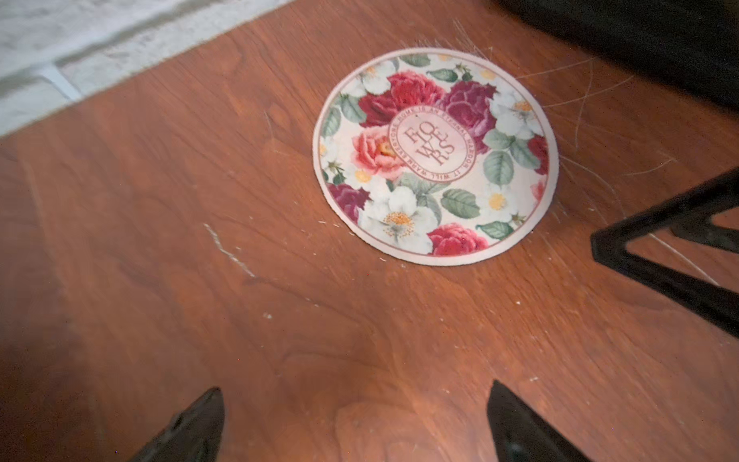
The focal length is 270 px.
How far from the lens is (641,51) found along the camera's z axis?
0.22 meters

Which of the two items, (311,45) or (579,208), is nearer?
(579,208)

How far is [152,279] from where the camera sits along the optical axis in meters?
0.18

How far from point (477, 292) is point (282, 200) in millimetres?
148

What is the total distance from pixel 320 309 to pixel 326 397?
1.86 inches

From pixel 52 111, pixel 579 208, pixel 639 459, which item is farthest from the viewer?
pixel 52 111

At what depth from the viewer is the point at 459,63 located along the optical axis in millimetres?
244

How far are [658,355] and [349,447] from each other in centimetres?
18.9

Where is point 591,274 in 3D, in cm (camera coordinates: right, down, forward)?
(14.5, 2.7, 18.2)

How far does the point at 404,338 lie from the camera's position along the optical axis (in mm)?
167

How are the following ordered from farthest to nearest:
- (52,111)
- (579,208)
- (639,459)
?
(52,111)
(579,208)
(639,459)

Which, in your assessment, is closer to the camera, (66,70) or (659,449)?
(659,449)

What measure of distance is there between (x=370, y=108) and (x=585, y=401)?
234 mm

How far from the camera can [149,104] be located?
0.756ft

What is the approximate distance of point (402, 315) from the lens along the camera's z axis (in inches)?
6.75

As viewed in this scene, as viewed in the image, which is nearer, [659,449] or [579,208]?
[659,449]

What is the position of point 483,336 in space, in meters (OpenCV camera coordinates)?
(0.070, 0.061, 0.167)

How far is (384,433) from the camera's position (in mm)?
149

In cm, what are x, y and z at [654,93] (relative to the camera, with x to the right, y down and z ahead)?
(23.2, -10.5, 23.4)

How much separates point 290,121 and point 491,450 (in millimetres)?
249

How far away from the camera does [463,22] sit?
265 mm

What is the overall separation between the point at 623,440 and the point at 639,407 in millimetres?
21

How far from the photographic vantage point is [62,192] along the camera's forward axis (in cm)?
19.9
